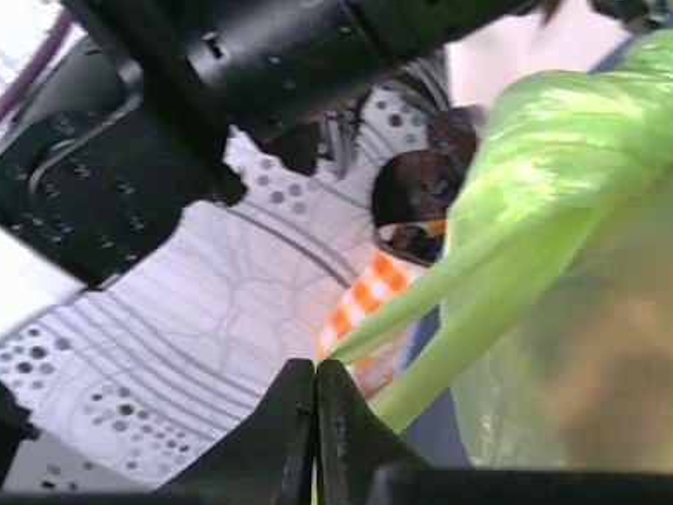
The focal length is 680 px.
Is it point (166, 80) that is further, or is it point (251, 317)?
point (251, 317)

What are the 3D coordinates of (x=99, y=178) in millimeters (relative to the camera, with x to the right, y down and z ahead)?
(-71, -22, 199)

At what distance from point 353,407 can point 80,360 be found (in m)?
0.682

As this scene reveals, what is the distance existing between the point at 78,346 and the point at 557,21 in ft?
1.880

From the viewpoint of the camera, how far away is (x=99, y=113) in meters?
0.192

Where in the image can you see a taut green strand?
[483, 303]

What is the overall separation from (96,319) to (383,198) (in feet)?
1.099

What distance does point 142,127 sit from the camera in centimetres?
18.9

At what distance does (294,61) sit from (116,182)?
0.064 meters

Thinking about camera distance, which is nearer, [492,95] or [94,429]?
[492,95]

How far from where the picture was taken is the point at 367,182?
30.03 inches

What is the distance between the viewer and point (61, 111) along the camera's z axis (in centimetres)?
19.2

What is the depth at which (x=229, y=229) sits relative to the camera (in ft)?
2.398

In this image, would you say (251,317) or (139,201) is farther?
(251,317)

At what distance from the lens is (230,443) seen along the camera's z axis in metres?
0.093

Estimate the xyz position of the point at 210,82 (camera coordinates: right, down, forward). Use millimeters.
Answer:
(-36, -49, 194)

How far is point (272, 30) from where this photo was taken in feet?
0.604

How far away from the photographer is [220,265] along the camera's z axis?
74.0cm
